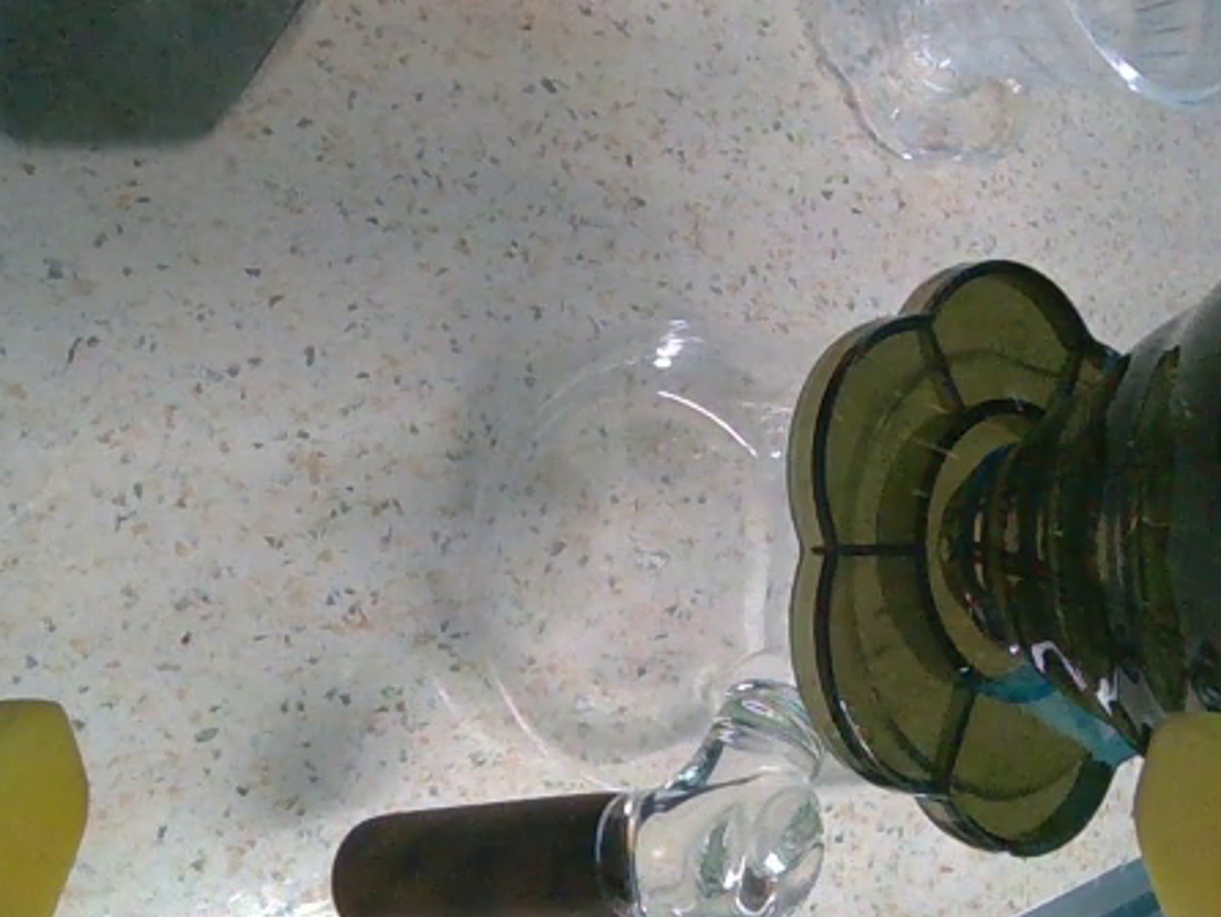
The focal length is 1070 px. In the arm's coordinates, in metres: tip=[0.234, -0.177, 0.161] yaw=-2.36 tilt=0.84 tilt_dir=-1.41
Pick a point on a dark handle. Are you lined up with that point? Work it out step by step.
Dark handle: pixel (469, 866)
Going straight down, the gripper lands at: (215, 649)
Offset right in the image ≈ 0.029 m
Offset up in the image ≈ -0.032 m
Image right, in the arm's axes = (cos(yaw), sin(yaw)) = (cos(-2.36), sin(-2.36)) = (-0.710, -0.704)
Image up, in the arm's axes = (-sin(yaw), cos(yaw)) = (0.704, -0.710)
Move = offset right * image right + offset up * image up = 0.029 * (-0.710, -0.704) + (-0.032) * (0.704, -0.710) = (-0.043, 0.002) m
New position = tip + move = (0.234, -0.177) + (-0.043, 0.002) = (0.191, -0.175) m
Distance to move = sqrt((-0.043)^2 + 0.002^2) = 0.043 m
Lined up (within 0.02 m)? 0.043 >= 0.02, so no
